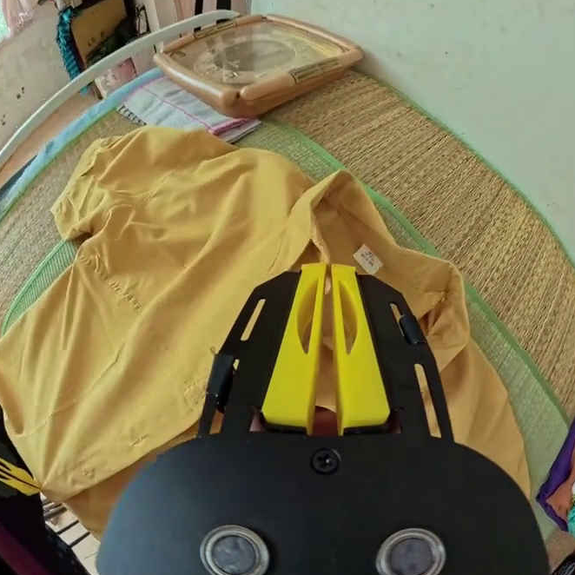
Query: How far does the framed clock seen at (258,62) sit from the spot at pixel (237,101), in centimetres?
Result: Around 15.9 centimetres, point to point.
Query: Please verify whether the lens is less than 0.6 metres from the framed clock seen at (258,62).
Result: Yes.
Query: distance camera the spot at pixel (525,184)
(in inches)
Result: Roughly 12.6 inches from the viewpoint.
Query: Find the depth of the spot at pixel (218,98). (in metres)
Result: Estimated at 0.329 metres.
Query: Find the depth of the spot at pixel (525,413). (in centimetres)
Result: The camera is 25.5 centimetres from the spot at pixel (525,413).
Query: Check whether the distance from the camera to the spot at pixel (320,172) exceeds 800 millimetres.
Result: No.
